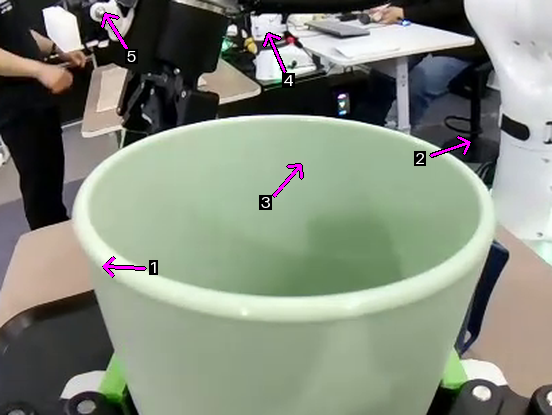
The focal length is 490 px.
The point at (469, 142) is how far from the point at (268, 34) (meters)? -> Approximately 1.57 meters.
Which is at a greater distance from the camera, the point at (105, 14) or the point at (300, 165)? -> The point at (105, 14).
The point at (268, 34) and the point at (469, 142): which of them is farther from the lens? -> The point at (469, 142).
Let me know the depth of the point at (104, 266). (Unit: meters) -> Approximately 0.07 meters.
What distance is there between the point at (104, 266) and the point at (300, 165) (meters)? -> Approximately 0.07 meters.
